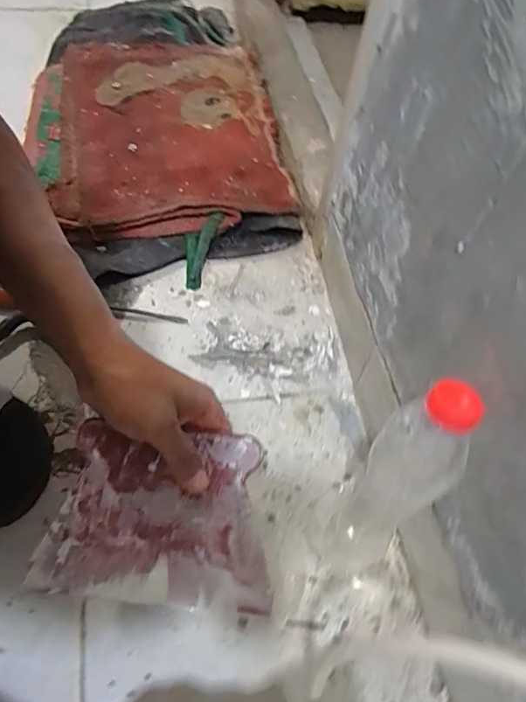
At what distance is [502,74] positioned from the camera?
10.49 inches

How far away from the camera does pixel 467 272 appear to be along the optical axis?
314 mm

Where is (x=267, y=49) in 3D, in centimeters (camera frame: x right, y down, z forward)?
(0.8, -48.4, 79.3)

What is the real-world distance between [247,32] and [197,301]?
0.55 m

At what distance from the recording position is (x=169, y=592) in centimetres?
35.5

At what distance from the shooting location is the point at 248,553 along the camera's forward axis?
0.36m

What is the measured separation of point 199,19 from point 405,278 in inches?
28.48

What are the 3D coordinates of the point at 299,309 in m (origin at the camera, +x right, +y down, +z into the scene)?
(0.043, -0.050, 0.591)

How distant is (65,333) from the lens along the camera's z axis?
0.35 metres

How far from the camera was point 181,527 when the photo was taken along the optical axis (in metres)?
0.36

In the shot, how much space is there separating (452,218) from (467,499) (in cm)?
18.1

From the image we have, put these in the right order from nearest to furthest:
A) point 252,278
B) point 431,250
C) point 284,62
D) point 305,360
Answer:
point 431,250, point 305,360, point 252,278, point 284,62

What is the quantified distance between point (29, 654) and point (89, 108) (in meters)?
0.66

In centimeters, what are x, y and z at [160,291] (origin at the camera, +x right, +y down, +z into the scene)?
(-12.0, -7.0, 58.1)

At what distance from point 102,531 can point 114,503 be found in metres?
0.02

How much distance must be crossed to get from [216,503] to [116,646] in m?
0.15

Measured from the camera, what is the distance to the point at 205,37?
0.83 metres

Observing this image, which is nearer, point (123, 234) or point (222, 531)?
point (222, 531)

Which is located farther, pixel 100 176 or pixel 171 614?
pixel 100 176

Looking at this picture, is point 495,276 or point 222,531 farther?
point 222,531

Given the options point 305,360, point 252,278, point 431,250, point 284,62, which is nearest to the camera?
point 431,250

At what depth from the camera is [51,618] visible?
0.41 metres

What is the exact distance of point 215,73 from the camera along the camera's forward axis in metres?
0.76
